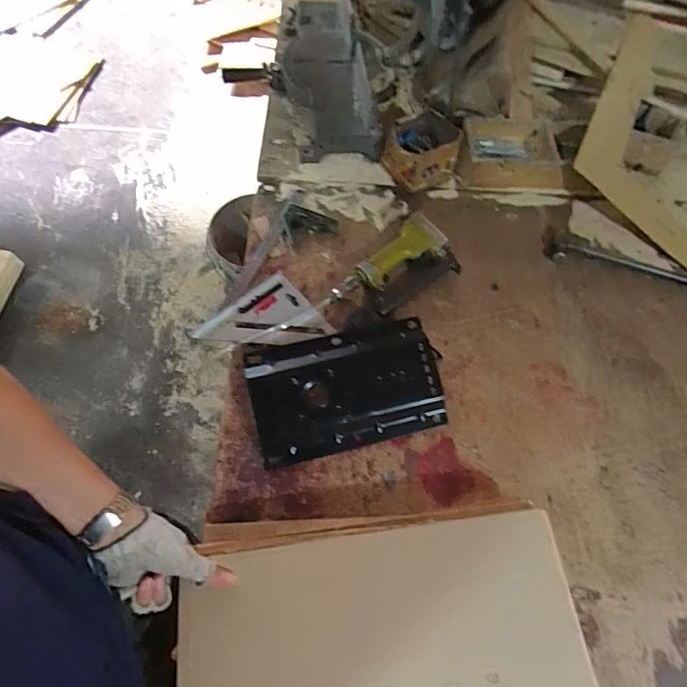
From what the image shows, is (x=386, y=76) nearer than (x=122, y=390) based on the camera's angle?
Yes

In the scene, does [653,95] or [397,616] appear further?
[653,95]

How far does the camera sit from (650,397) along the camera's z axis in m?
0.680

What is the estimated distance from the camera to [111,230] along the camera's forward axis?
1650 millimetres

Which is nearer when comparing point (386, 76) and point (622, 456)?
point (622, 456)

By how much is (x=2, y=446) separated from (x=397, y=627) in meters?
0.443

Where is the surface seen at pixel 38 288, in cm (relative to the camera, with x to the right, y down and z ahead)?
(-106.9, -19.4, 154.5)

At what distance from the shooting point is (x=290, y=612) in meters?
0.493

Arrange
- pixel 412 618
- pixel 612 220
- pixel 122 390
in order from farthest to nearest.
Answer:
1. pixel 122 390
2. pixel 612 220
3. pixel 412 618

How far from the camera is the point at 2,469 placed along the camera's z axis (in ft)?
1.342

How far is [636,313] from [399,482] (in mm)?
489

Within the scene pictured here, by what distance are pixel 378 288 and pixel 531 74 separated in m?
0.539

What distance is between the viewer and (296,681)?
46.6cm

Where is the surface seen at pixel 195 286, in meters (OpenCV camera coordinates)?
(-0.524, -0.201, 1.558)

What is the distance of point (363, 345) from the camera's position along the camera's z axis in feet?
2.167

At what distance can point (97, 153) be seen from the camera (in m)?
1.812

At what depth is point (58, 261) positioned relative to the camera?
5.221 feet

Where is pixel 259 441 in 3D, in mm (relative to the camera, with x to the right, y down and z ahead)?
(-120, 140, 628)

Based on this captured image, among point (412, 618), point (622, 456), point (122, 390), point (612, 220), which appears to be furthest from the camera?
point (122, 390)

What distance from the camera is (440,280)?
739mm

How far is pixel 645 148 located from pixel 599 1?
1.149 ft

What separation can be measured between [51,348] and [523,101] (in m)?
1.530

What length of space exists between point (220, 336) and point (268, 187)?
12.79 inches
